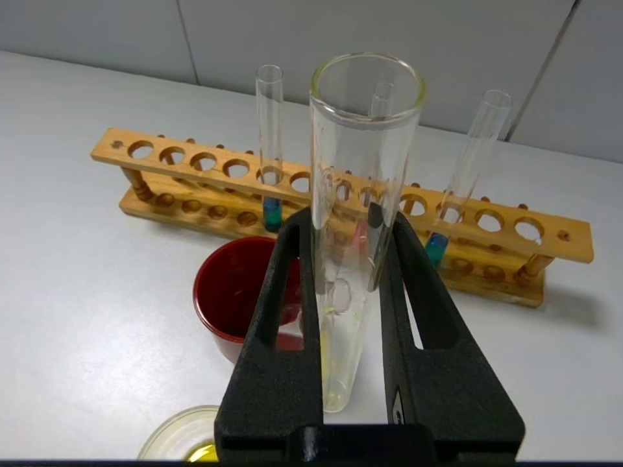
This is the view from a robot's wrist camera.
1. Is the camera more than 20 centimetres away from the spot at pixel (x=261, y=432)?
nope
